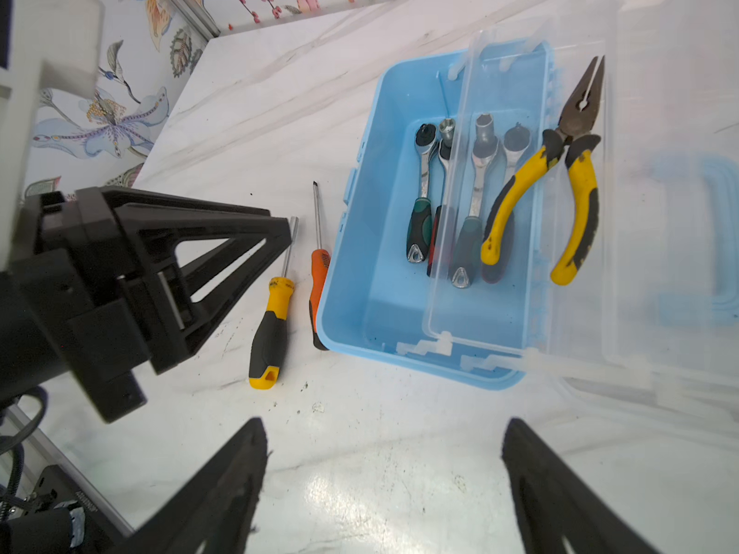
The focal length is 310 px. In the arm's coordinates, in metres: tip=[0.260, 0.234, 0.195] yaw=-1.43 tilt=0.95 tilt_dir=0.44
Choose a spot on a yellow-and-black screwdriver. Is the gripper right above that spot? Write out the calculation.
Yellow-and-black screwdriver: pixel (270, 316)
Where the gripper would land: (465, 420)
Gap right in the image: about -0.185 m
Gap up in the image: about 0.092 m
Image right, in the arm's axes = (cos(yaw), sin(yaw)) = (cos(-1.43), sin(-1.43)) = (0.140, -0.990)
Image up, in the arm's axes = (-sin(yaw), cos(yaw)) = (0.990, 0.140)
Move = gap right * image right + gap up * image up = -0.185 * (0.140, -0.990) + 0.092 * (0.990, 0.140) = (0.065, 0.196) m
New position = tip + move = (0.260, 0.234) + (0.065, 0.196) = (0.325, 0.430) m
Length of the move = sqrt(0.065^2 + 0.196^2) = 0.206 m
Lined up (within 0.02 m)? 0.206 >= 0.02, so no
